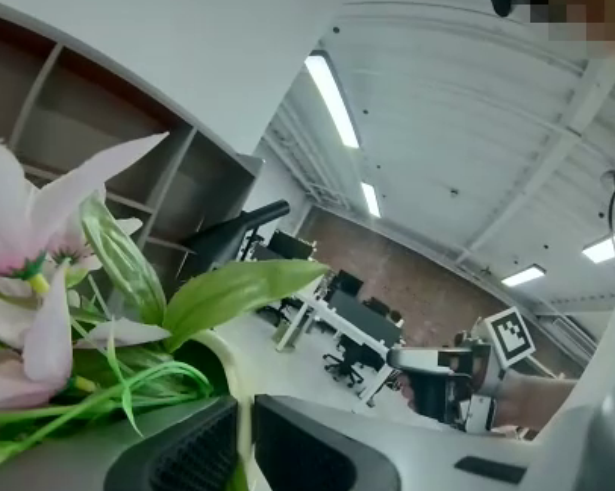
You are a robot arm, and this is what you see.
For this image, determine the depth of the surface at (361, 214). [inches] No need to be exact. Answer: I'd estimate 211 in.
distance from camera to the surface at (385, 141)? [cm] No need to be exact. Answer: Approximately 290 cm.
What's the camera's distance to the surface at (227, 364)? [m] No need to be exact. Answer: Close to 0.10 m.
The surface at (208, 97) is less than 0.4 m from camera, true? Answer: no
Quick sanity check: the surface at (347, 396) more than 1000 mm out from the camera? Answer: yes
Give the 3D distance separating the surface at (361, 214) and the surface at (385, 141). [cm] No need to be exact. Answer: Approximately 254 cm.
